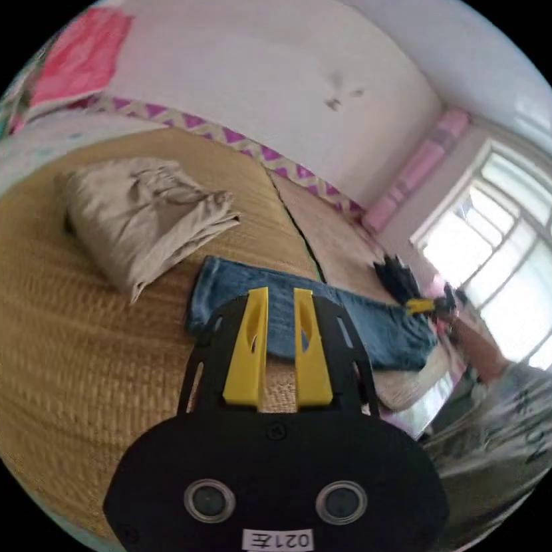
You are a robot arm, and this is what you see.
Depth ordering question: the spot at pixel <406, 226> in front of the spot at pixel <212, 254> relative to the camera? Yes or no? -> no
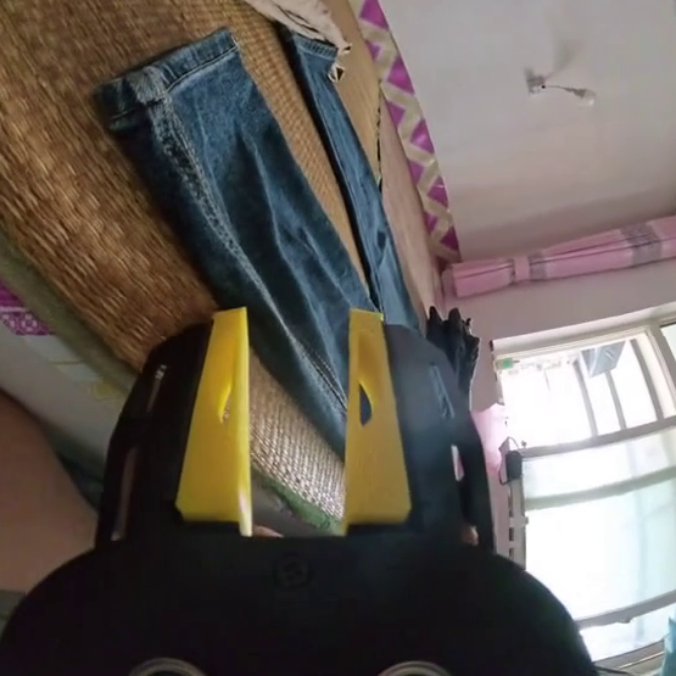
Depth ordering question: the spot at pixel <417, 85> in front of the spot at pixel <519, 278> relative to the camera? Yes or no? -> yes
